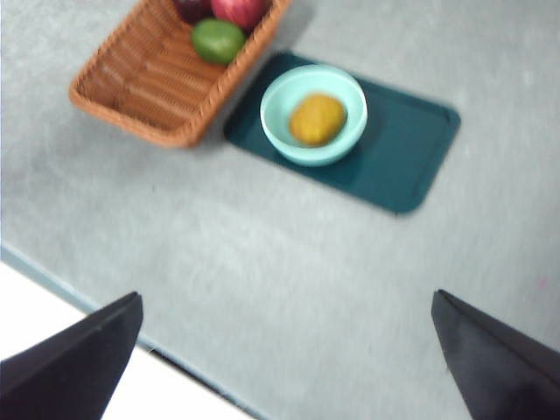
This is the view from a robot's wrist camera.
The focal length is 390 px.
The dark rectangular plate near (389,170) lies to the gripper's right.
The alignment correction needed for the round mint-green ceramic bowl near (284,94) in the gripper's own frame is zero centimetres left and three centimetres up.
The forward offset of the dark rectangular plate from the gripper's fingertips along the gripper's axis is thirty-five centimetres.
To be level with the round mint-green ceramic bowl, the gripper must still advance thirty-nine centimetres.
